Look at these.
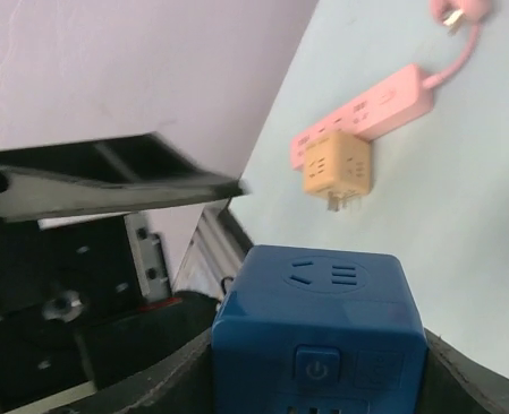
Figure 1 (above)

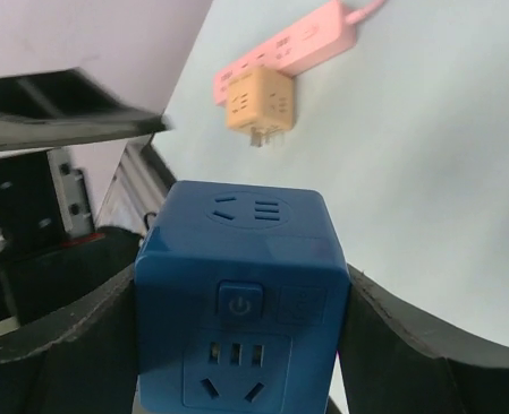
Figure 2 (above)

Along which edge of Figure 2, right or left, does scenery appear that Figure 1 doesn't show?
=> right
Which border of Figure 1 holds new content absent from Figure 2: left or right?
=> left
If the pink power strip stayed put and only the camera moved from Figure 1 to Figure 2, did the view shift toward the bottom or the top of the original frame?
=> the bottom
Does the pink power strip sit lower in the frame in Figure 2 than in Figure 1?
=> no
